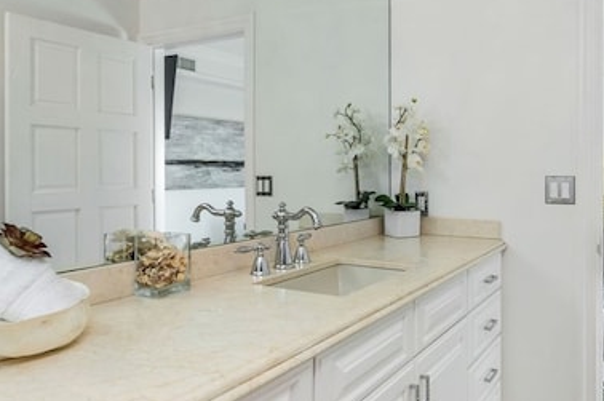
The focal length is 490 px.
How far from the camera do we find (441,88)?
2234mm

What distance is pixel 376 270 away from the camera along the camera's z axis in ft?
5.79

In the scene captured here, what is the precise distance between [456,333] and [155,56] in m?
1.27

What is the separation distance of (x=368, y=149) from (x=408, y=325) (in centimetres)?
120

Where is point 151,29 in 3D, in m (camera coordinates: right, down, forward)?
(-0.41, -0.48, 1.44)

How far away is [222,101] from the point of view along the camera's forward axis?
173 cm

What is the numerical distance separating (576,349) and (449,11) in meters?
1.58

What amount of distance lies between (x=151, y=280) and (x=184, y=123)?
1.62 ft

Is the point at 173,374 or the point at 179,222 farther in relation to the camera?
the point at 179,222

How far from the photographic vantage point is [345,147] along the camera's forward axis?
90.7 inches

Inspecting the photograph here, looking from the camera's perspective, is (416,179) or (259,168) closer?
(259,168)

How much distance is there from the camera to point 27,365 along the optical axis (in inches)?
36.1

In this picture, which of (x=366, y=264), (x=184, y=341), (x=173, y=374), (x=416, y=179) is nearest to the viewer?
(x=173, y=374)

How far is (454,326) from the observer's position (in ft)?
5.33

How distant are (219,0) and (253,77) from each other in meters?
0.29

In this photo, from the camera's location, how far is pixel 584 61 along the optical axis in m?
1.84

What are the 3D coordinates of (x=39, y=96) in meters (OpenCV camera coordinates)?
(-0.58, -0.24, 1.21)

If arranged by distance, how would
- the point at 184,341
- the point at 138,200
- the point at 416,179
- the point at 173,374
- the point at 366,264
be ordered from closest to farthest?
the point at 173,374, the point at 184,341, the point at 138,200, the point at 366,264, the point at 416,179

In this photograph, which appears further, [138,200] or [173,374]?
[138,200]

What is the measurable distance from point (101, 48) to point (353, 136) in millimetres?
1255

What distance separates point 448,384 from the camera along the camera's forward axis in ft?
5.14

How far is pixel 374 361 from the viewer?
1194 mm

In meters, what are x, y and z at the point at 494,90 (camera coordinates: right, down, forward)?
(0.86, -0.49, 2.08)
